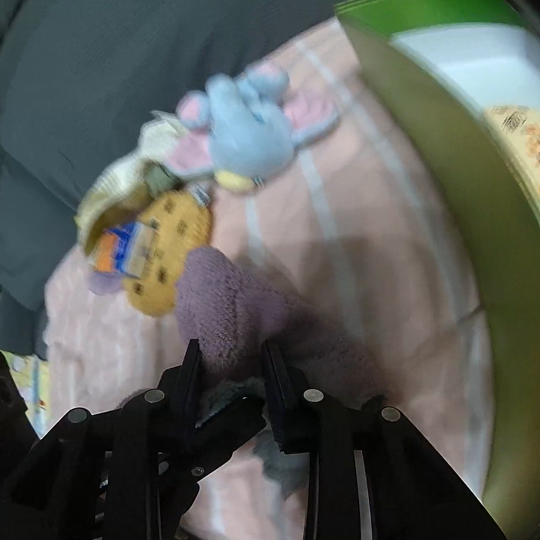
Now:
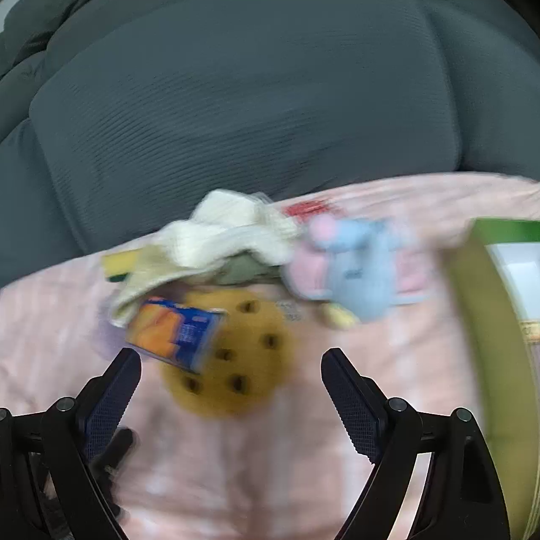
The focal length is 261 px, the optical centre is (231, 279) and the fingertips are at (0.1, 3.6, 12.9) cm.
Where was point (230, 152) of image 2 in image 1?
[137, 92]
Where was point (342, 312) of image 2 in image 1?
[230, 177]
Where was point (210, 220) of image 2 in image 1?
[133, 151]
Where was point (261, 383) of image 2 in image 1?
[175, 269]
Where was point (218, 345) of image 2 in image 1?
[152, 249]
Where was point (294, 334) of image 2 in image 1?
[216, 215]
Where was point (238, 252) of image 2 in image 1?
[143, 164]
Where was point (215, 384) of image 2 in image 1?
[152, 282]
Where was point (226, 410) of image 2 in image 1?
[160, 303]
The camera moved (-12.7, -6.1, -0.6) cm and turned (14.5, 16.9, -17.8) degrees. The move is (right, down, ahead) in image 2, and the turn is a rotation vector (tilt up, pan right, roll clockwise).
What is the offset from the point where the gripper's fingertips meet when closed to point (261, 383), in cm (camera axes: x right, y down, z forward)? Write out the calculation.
Same point in image 1: (175, 269)
Lens distortion: small
Corrected for the turn = (175, 269) rotated by (-14.5, -16.9, 17.8) degrees = (81, 306)
Parallax in x = 81 - 261 = -180 px
Pixels from centre = 81 - 231 = -150 px
Depth = (focal length × move right - pixels from centre × move ahead) / parallax = (261 × (-12.7) - (-150) × (-0.6)) / (-180) = (-3314.7 - 90) / (-180) = -3404.7 / (-180) = 18.9 cm
Right of the camera ≈ 2.3 cm
Down from the camera ≈ 8.0 cm
From the fingertips = (right, down, depth) - fingertips = (2.3, 8.0, 18.9) - (0.1, 3.6, 12.9) = (2.2, 4.4, 6.0) cm
Between the fingers? no
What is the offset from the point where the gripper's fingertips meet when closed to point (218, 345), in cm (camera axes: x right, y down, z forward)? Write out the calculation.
Same point in image 1: (152, 249)
Lens distortion: small
Corrected for the turn = (152, 249) rotated by (-14.5, -16.9, 17.8) degrees = (64, 276)
Parallax in x = 64 - 218 = -154 px
Pixels from centre = 64 - 231 = -167 px
Depth = (focal length × move right - pixels from centre × move ahead) / parallax = (261 × (-12.7) - (-167) × (-0.6)) / (-154) = (-3314.7 - 100.2) / (-154) = -3414.9 / (-154) = 22.2 cm
Right of the camera = (x - centre x) × depth / focal length = (218 - 231) × 22.2 / 261 = -1.1 cm
Down from the camera = (y - centre y) × depth / focal length = (345 - 279) × 22.2 / 261 = 5.6 cm
From the fingertips = (right, down, depth) - fingertips = (-1.1, 5.6, 22.2) - (0.1, 3.6, 12.9) = (-1.2, 2.0, 9.3) cm
Between the fingers? no
